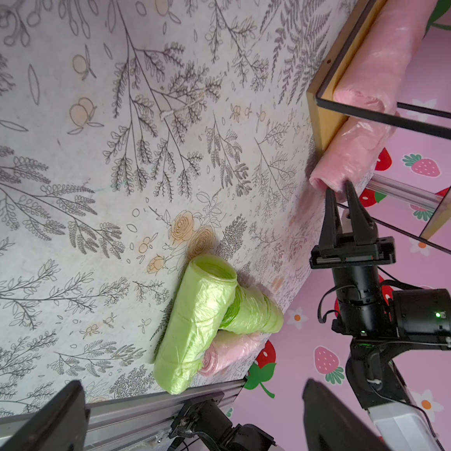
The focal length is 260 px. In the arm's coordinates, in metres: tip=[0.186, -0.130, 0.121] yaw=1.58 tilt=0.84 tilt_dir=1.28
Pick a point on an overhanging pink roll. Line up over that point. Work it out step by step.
Overhanging pink roll: pixel (348, 157)
Going straight down, the gripper lands at: (61, 246)
Error right in the picture ≈ 0.351 m
Error up in the picture ≈ -0.041 m (measured parallel to the ground, though from here the point appears above the landing spot)
Picture right, in the arm's axes = (cos(yaw), sin(yaw)) = (cos(1.58), sin(1.58)) = (-0.009, 1.000)
Picture up, in the arm's axes = (-sin(yaw), cos(yaw)) = (-1.000, -0.009)
Move = error right × picture right + error up × picture up = 0.351 × (-0.009, 1.000) + (-0.041) × (-1.000, -0.009) = (0.038, 0.351) m
Target = tip + move = (0.186, -0.130) + (0.038, 0.351) = (0.224, 0.221) m
Length of the move = √(0.038² + 0.351²) = 0.353 m
Lined up already (within 0.02 m)? 0.353 ≥ 0.02, so no
